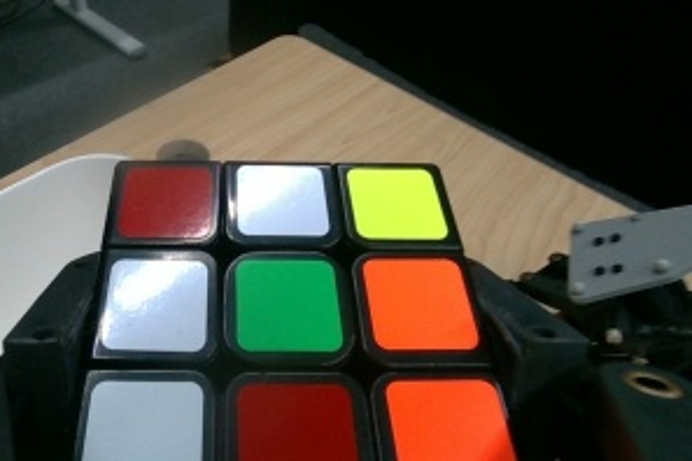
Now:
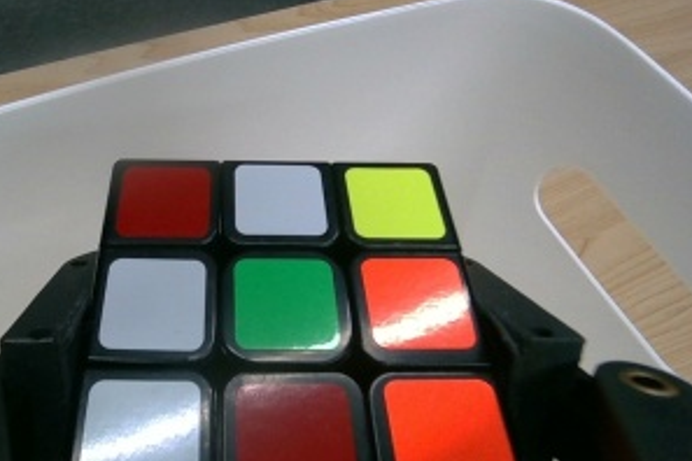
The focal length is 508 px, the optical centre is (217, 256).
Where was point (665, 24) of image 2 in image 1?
[315, 99]
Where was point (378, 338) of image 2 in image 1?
moved
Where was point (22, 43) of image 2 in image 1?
out of view
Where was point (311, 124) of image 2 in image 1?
out of view
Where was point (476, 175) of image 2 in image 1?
hidden
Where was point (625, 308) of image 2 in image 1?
hidden
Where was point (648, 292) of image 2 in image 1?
hidden
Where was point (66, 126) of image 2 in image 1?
out of view
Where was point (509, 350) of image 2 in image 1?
on the gripper
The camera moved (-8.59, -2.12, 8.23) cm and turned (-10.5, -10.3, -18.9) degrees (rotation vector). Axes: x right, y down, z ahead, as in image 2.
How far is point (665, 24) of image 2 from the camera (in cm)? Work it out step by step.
In image 1: (315, 99)
Lens distortion: small
With the camera's turn undone = (315, 99) rotated by (10.5, 10.3, 18.9) degrees = (494, 41)
Disparity in x = 494 - 665 = -171 px
Pixels from centre = 494 - 217 = 277 px
Depth = (focal length * move right - pixels from centre * move ahead) / disparity = (508 * (-8.59) - 277 * 8.23) / (-171) = (-4363.72 - 2279.71) / (-171) = -6643.43 / (-171) = 38.9 cm
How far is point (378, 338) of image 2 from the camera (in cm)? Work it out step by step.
In image 1: it moved, so can't triangulate
Depth ≈ 7.5 cm
